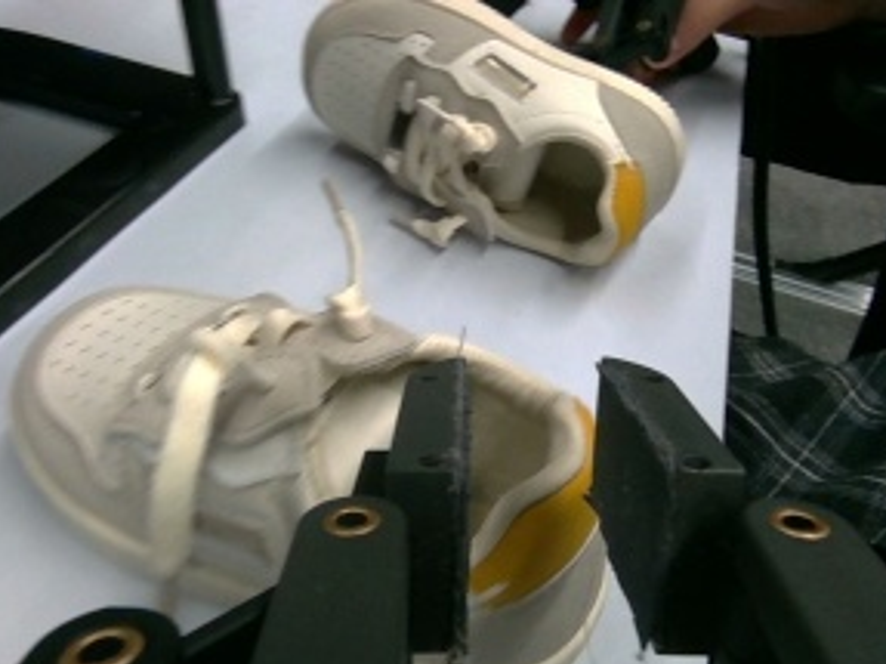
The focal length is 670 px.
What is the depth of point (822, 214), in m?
1.545
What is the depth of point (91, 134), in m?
0.292
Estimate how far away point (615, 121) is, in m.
0.239
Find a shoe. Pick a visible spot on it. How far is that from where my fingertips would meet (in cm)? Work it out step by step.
Where the fingertips would meet: pixel (532, 415), depth ≈ 11.4 cm
Shoe: pixel (532, 143), depth ≈ 23.4 cm
Forward = object depth − fingertip depth = 23.4 − 11.4 = 12.0 cm
Right of the fingertips ≈ 1.0 cm
Down from the fingertips ≈ -8.7 cm
Straight-line distance = √(forward² + right² + down²) = √(12.0² + 1.0² + (-8.7)²) = 14.9 cm
